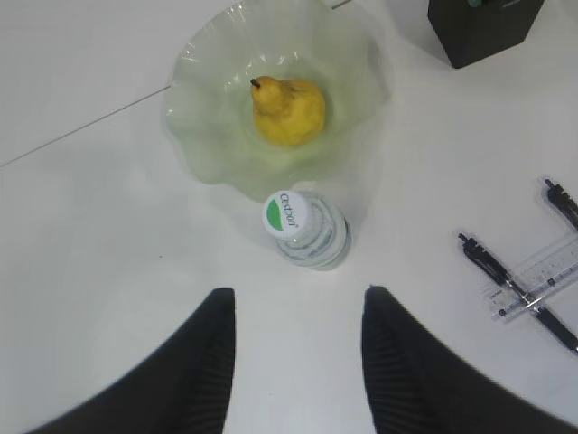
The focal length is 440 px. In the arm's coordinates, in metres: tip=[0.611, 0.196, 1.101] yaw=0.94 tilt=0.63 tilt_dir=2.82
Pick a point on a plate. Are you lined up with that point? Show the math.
Plate: pixel (203, 136)
Spot straight below the gripper: (363, 310)
Error right in the image ≈ -0.161 m
Error up in the image ≈ 0.177 m
Image right, in the arm's axes = (cos(yaw), sin(yaw)) = (cos(0.94), sin(0.94)) = (0.590, 0.808)
Image up, in the arm's axes = (-sin(yaw), cos(yaw)) = (-0.808, 0.590)
Move = error right × image right + error up × image up = -0.161 × (0.590, 0.808) + 0.177 × (-0.808, 0.590) = (-0.238, -0.026) m
Goal = tip + move = (0.611, 0.196) + (-0.238, -0.026) = (0.373, 0.170) m
Length of the move = √((-0.238)² + (-0.026)²) = 0.239 m
Lined up (within 0.02 m)? 0.239 ≥ 0.02, so no
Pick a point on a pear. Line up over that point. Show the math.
Pear: pixel (288, 108)
Spot straight below the gripper: (363, 310)
Error right in the image ≈ -0.061 m
Error up in the image ≈ 0.183 m
Image right, in the arm's axes = (cos(yaw), sin(yaw)) = (cos(0.94), sin(0.94)) = (0.590, 0.808)
Image up, in the arm's axes = (-sin(yaw), cos(yaw)) = (-0.808, 0.590)
Move = error right × image right + error up × image up = -0.061 × (0.590, 0.808) + 0.183 × (-0.808, 0.590) = (-0.184, 0.059) m
Goal = tip + move = (0.611, 0.196) + (-0.184, 0.059) = (0.427, 0.255) m
Length of the move = √((-0.184)² + 0.059²) = 0.193 m
Lined up before moving (within 0.02 m)? 0.193 ≥ 0.02, so no
